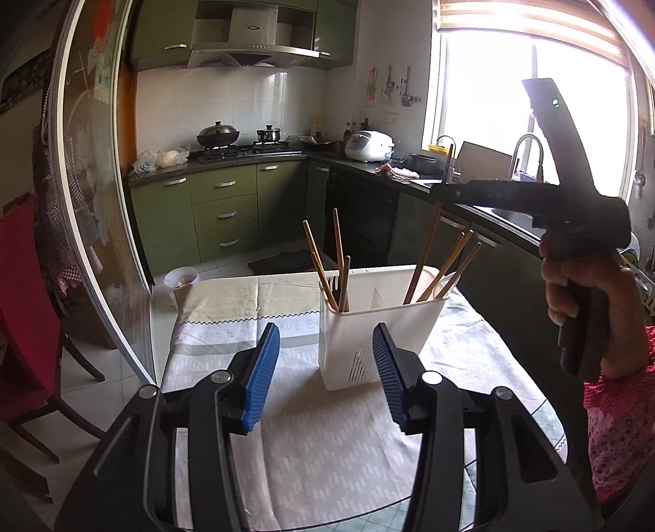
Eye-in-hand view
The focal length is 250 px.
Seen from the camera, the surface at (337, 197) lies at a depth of 157 centimeters.
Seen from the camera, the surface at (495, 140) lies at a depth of 115 centimeters.
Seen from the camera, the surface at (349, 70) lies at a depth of 171 centimeters.
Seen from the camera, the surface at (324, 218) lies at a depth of 178 centimeters.
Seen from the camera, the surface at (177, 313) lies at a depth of 138 centimeters.
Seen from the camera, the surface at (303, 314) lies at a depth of 45 centimeters.
